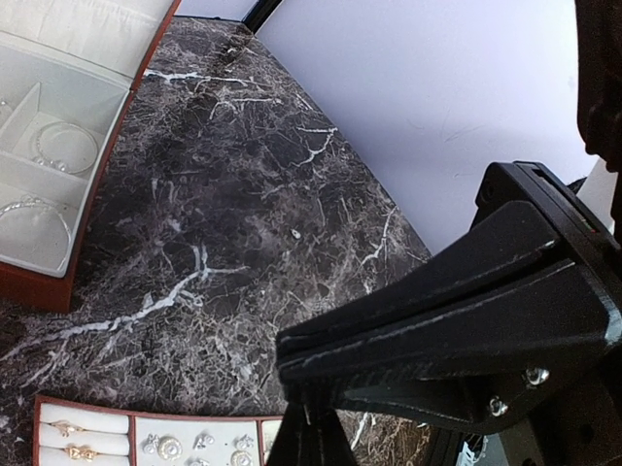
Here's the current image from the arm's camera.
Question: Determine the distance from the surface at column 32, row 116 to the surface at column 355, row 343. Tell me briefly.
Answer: Around 30.7 centimeters, point to point.

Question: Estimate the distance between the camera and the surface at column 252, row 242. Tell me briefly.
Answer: Somewhere near 32.5 centimeters.

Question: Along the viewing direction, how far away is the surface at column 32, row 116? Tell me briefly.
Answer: I'd estimate 20.9 centimeters.

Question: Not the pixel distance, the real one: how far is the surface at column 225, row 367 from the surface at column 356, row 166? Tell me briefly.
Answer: About 40.4 centimeters, straight-line.

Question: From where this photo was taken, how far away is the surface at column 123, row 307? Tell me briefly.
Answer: It's roughly 21.4 centimeters from the lens.

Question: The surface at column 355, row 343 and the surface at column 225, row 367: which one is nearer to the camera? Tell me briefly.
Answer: It's the surface at column 355, row 343.

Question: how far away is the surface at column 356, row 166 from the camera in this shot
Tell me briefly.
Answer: That's 54.8 centimeters.

